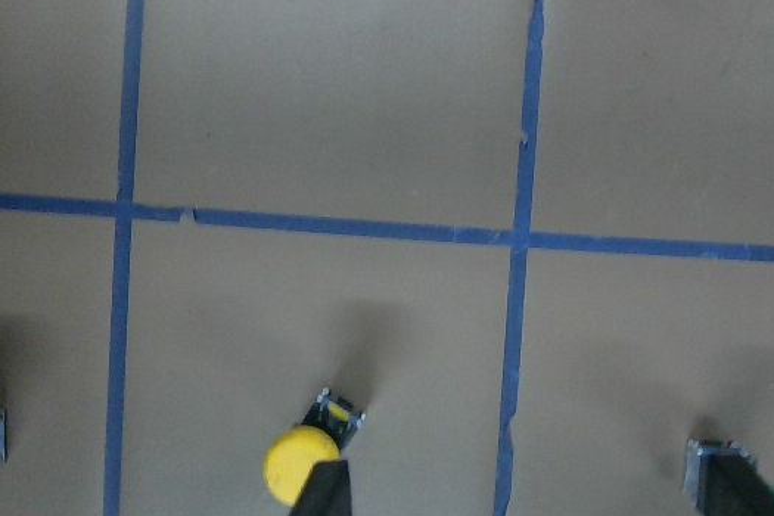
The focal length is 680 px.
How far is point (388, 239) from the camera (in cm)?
41.9
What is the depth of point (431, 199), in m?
0.417
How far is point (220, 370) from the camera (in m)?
0.425
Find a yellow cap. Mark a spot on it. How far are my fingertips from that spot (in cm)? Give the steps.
Where the fingertips would meet: at (525, 484), depth ≈ 16.0 cm
Yellow cap: at (305, 445), depth ≈ 34.7 cm
Forward = object depth - fingertip depth = 34.7 - 16.0 = 18.7 cm
Right of the fingertips ≈ -9.7 cm
Down from the fingertips ≈ 4.8 cm
Total distance = sqrt(forward^2 + right^2 + down^2) = sqrt(18.7^2 + (-9.7)^2 + 4.8^2) = 21.6 cm
